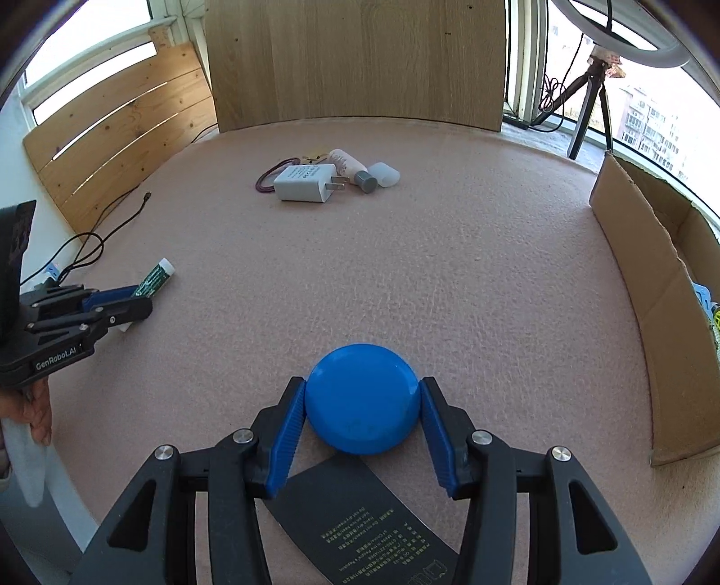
**So is the black card @ (360, 518) further from the camera than 17 cm, would you say?**
No

**Give me the range from the camera to the round blue lid @ (362, 405). (Unit: cm) Tell me briefly.**
11.0 cm, roughly.

**Along the viewing direction, how far away is the cream tube @ (344, 164)? (Unit: cm) Tell me briefly.**
Around 22.7 cm.

**What distance is the spot at (528, 329) from the camera at? (Unit: cm) Answer in a sentence.**
Its depth is about 13.8 cm.

**How far off is the round blue lid @ (362, 405) from the cream tube @ (344, 164)? (Unit: cm) Answer in a sentence.**
I'd say 20.9 cm.

